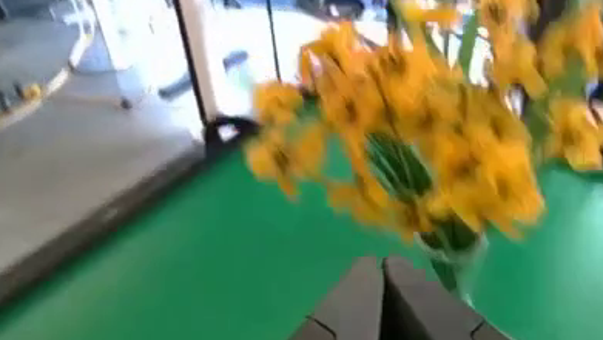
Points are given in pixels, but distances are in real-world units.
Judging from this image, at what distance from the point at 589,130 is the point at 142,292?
439 mm

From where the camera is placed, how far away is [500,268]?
50.9 centimetres

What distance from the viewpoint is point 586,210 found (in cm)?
57.7

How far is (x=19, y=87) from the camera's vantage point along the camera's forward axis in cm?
357.6

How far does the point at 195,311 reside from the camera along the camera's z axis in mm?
490

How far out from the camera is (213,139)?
78.7 cm

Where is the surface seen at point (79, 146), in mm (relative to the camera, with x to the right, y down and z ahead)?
(-1253, -133, 2875)

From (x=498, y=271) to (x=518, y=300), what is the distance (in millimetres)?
43

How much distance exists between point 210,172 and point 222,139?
0.080 metres

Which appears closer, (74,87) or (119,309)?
(119,309)

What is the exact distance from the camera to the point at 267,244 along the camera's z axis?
567 millimetres

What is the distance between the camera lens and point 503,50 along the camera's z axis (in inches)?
9.00

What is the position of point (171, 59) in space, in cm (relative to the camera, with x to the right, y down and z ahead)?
(-98.7, -84.0, 390.2)

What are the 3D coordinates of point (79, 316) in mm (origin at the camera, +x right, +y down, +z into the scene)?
(-221, 145, 498)

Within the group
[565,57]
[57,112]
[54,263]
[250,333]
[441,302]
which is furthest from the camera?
[57,112]

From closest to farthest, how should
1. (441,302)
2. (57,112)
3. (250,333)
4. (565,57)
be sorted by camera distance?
(441,302) < (565,57) < (250,333) < (57,112)

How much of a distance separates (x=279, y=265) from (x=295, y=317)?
0.075m

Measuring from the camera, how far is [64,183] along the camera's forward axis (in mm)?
2545

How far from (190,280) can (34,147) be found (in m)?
2.748

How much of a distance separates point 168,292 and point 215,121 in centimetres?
33.8

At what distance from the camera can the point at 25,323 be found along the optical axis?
493mm

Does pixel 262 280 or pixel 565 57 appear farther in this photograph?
pixel 262 280

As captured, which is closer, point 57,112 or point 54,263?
point 54,263
